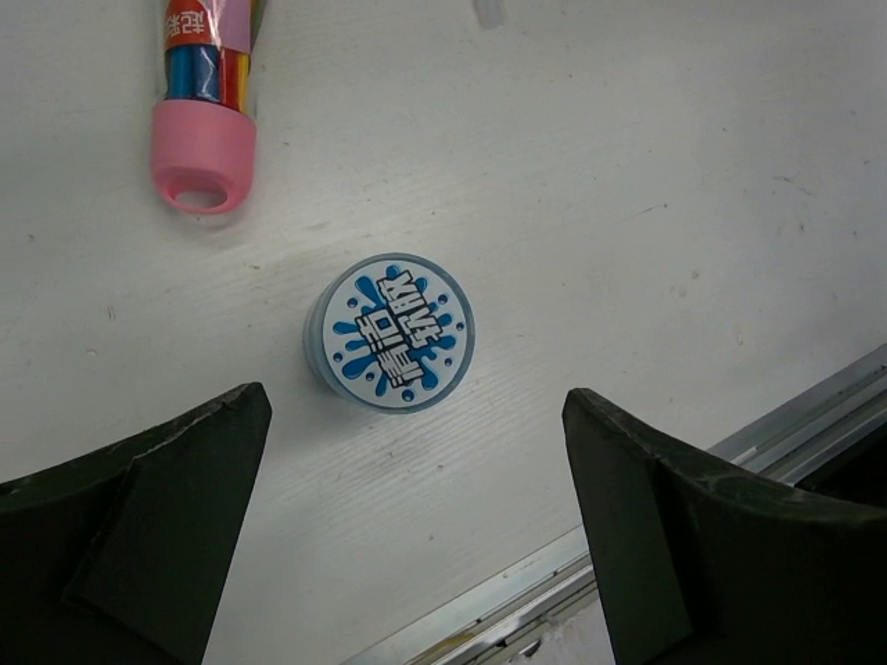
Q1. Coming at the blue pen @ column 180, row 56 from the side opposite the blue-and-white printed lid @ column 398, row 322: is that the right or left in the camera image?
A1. left

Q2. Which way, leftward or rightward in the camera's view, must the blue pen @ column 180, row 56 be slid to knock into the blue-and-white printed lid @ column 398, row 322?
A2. rightward

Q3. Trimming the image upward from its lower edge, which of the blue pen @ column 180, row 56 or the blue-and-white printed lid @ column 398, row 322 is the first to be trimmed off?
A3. the blue-and-white printed lid

